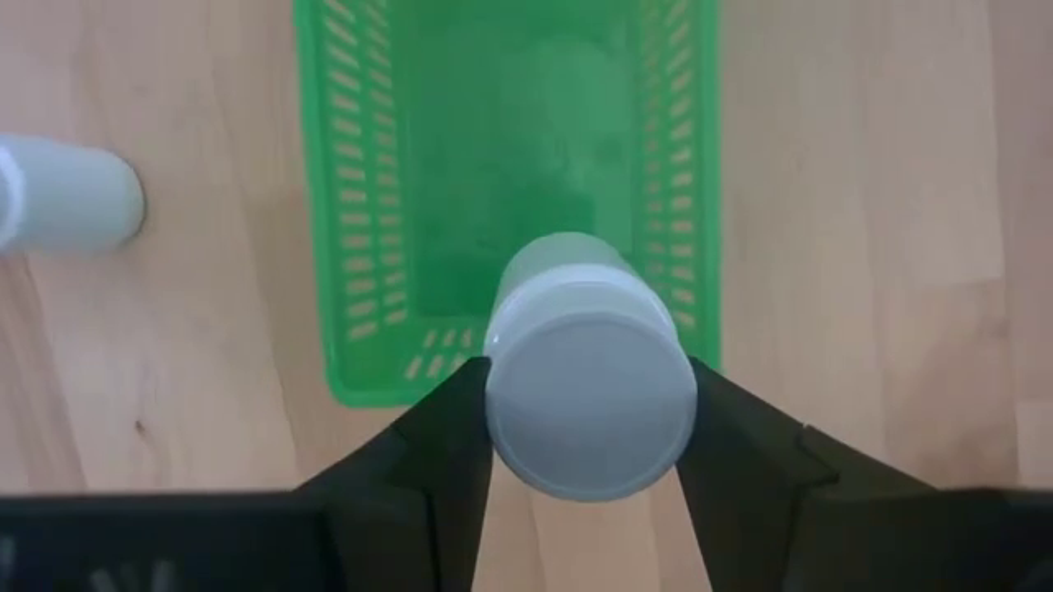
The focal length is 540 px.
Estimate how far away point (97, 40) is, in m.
0.206
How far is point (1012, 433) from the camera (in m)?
0.204
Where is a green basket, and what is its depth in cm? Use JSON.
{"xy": [514, 120], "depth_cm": 20.4}
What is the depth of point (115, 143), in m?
0.211
